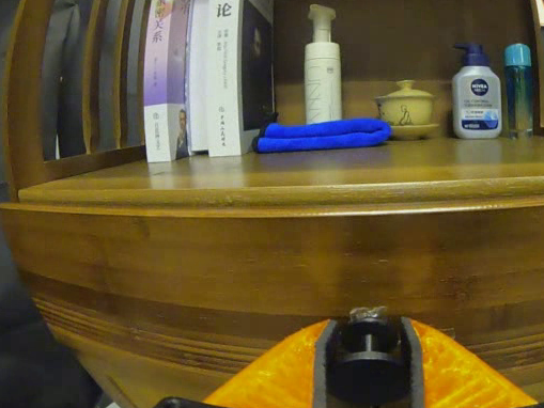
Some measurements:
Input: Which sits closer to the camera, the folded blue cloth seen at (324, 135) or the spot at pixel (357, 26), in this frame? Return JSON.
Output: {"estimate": "folded blue cloth seen at (324, 135)"}
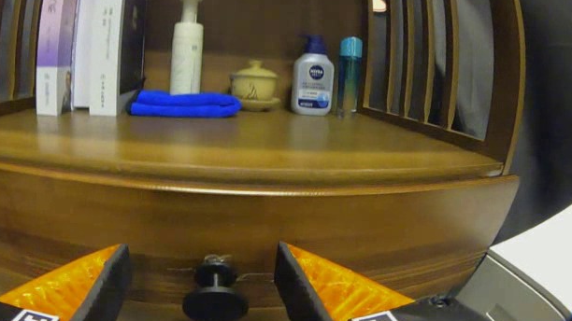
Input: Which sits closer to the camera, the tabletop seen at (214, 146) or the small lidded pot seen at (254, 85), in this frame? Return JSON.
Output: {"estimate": "tabletop"}
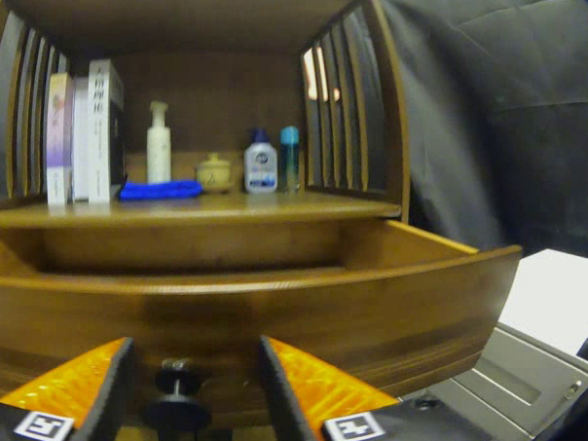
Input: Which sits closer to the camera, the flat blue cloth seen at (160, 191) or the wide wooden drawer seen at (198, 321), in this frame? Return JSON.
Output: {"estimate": "wide wooden drawer"}
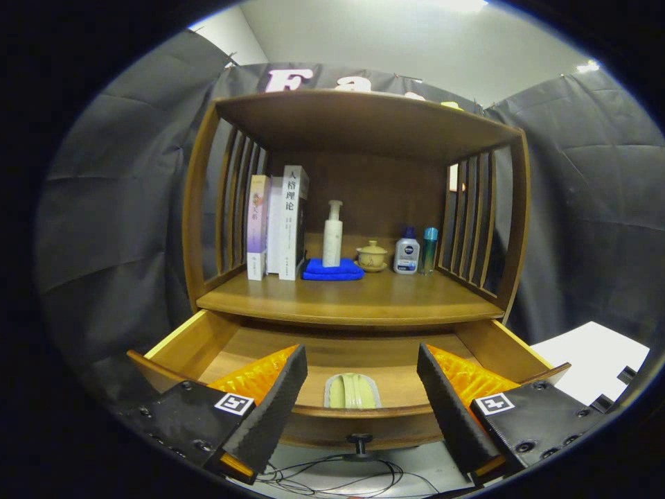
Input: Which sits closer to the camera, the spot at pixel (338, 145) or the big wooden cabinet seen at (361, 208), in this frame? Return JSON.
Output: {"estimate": "spot at pixel (338, 145)"}
